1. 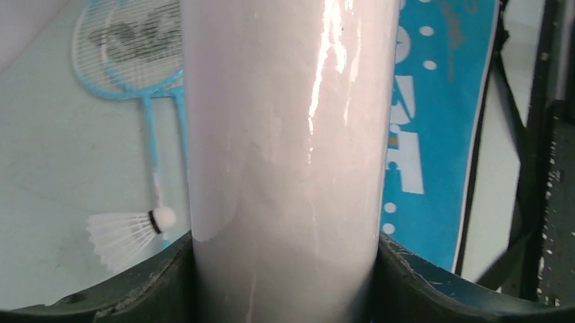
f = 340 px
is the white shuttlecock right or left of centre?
left
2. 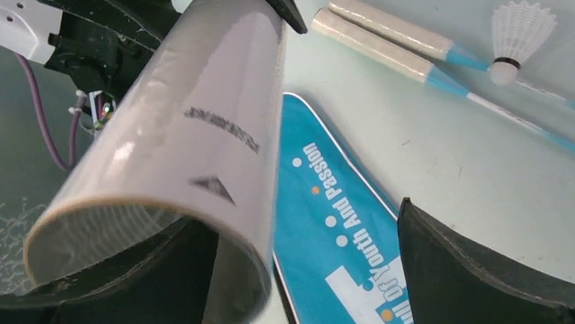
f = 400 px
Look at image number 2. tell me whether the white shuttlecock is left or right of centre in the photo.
right
